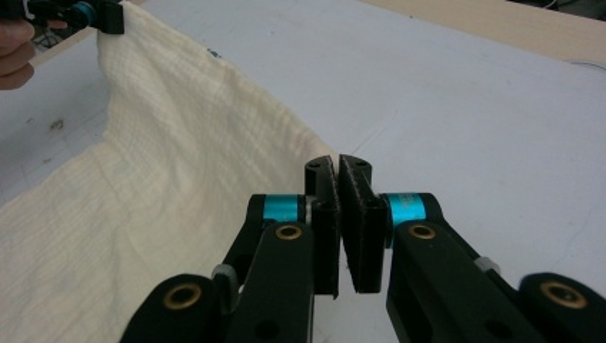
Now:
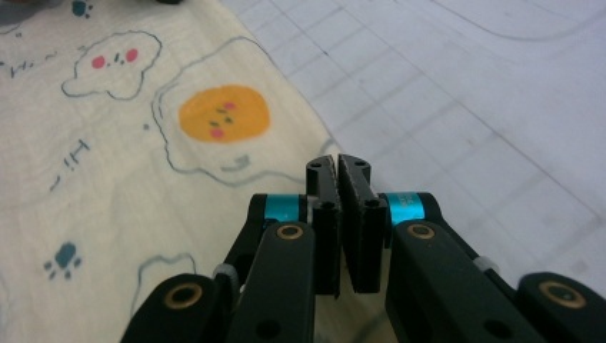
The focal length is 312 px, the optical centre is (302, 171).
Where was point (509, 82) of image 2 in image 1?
hidden
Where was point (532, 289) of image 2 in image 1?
on the gripper
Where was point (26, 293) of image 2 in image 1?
out of view
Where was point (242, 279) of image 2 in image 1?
on the gripper
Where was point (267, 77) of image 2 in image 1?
[143, 238]
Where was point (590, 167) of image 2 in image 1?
hidden
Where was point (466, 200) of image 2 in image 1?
hidden
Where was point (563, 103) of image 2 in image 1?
hidden
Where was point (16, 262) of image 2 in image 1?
out of view
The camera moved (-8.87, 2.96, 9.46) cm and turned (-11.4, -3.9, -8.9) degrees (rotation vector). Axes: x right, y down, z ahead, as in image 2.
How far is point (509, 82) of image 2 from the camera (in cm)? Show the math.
In image 1: hidden, so can't triangulate
Depth ≈ 12.0 cm
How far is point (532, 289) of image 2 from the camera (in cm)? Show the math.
In image 1: it moves with the camera, so can't triangulate
Depth ≈ 5.5 cm
